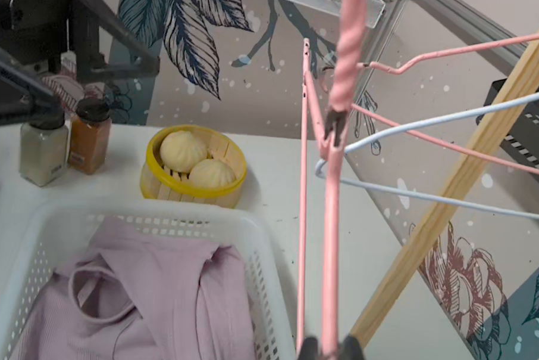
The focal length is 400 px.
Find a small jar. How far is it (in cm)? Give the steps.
Location: (92, 123)
Endpoints: (83, 171), (96, 98)
Size in pixels = √((96 - 83)² + (171 - 98)²) = 74 px
True size ≈ 11.2 cm
Distance = focal length × true size / size in pixels = 400 × 11.2 / 74 = 60.5 cm
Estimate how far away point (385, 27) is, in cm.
94.3
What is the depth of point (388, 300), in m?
0.477
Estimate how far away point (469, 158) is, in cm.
39.0
